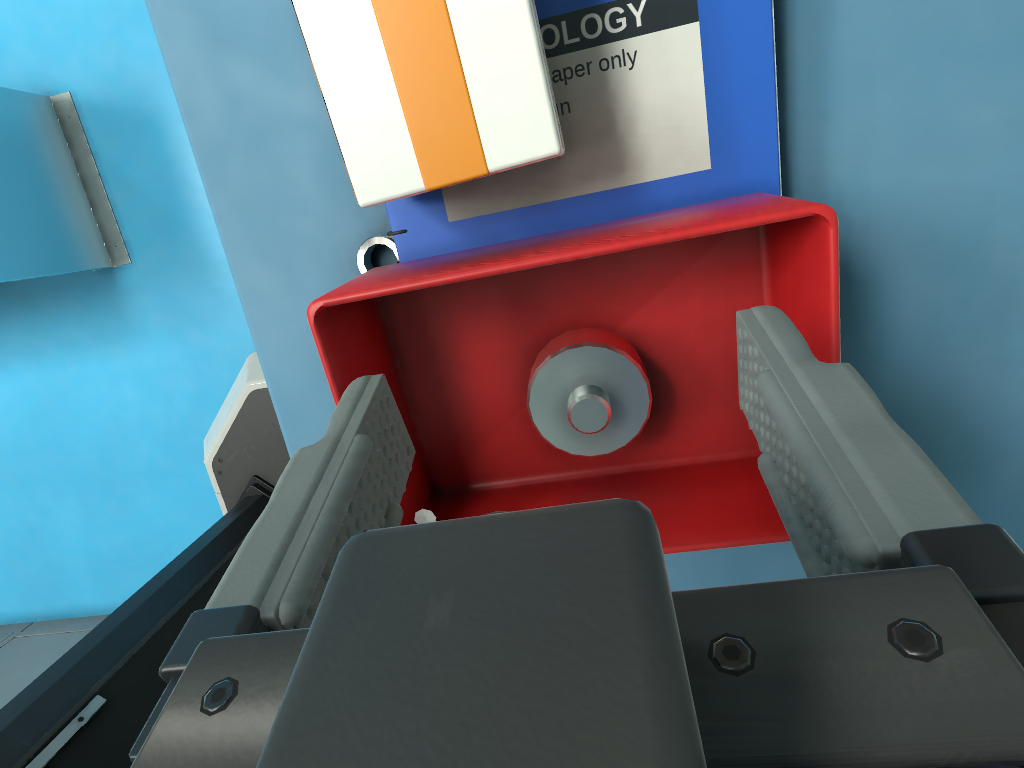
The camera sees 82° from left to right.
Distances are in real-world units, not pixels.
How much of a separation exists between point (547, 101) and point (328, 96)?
64 mm

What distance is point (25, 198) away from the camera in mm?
1020

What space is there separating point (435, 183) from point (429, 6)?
4.6 cm

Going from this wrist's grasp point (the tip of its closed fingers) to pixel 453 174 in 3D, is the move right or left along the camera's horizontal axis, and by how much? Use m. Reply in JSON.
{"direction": "left", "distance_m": 0.031}

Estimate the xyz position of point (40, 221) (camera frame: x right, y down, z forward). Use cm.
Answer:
(-83.4, -28.7, 104.2)

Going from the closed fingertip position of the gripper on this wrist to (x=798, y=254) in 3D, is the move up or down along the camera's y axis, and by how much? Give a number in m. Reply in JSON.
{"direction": "up", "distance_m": 0.043}

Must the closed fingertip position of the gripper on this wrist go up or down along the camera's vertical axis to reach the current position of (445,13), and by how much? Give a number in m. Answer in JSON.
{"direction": "up", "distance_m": 0.103}

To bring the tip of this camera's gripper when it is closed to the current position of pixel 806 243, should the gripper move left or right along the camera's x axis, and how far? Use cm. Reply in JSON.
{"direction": "right", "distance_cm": 7.7}

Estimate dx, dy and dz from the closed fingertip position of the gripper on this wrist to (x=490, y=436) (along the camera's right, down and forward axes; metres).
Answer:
(-0.023, 0.022, 0.103)

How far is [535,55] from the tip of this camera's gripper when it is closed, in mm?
93

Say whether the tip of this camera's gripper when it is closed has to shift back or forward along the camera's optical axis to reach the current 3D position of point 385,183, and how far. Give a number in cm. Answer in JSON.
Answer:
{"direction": "forward", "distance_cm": 2.3}

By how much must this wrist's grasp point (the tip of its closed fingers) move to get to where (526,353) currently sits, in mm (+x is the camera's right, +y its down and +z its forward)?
(-7, -14, 87)

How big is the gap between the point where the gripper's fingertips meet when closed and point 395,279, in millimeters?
70

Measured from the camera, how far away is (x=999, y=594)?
7.0cm

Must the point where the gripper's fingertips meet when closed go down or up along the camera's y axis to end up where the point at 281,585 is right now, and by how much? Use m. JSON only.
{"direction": "down", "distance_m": 0.033}

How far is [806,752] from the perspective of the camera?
5.3cm

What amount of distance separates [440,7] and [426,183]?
4.6cm

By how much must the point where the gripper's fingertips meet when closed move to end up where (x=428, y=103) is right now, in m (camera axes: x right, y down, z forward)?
(-0.037, -0.082, 0.013)

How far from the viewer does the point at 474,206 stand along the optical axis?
22.8cm

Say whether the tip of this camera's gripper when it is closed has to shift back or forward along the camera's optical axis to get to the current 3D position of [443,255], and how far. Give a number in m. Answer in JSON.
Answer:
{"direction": "forward", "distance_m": 0.071}
